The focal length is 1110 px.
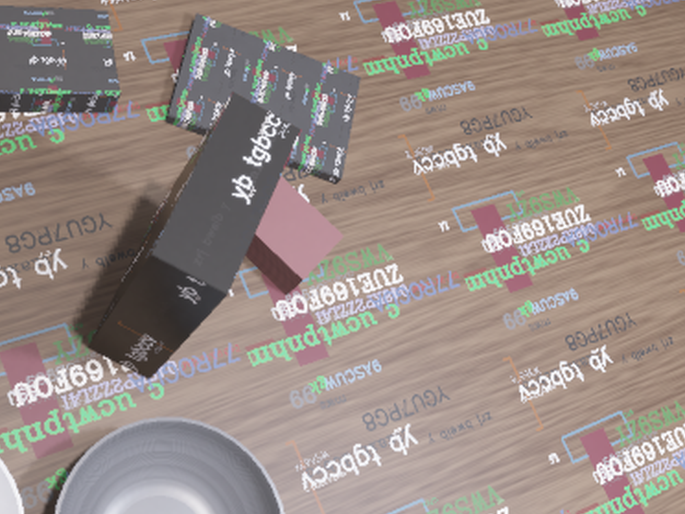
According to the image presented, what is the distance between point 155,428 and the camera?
2.843ft

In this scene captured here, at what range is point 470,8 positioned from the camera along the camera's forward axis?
1.228 m

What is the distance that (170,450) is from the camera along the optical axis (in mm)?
883

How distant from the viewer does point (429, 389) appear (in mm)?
1025

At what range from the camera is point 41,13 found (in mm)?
965

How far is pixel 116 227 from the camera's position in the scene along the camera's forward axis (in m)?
0.957

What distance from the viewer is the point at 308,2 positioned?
1.139 meters

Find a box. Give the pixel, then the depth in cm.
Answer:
[197,238], 74.8 cm
